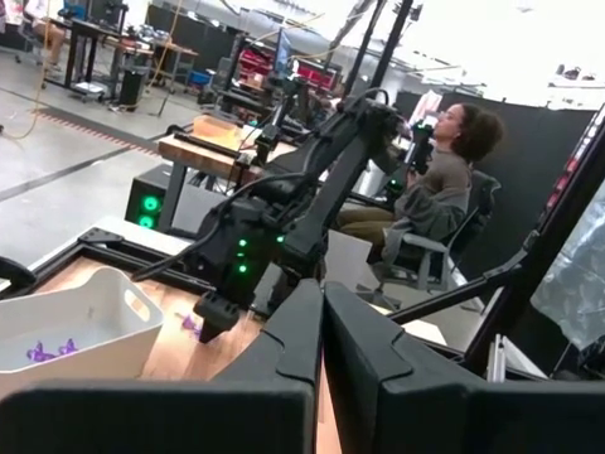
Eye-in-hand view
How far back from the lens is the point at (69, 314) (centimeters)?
50.9 cm
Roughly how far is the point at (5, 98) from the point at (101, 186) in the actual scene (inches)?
90.9 in
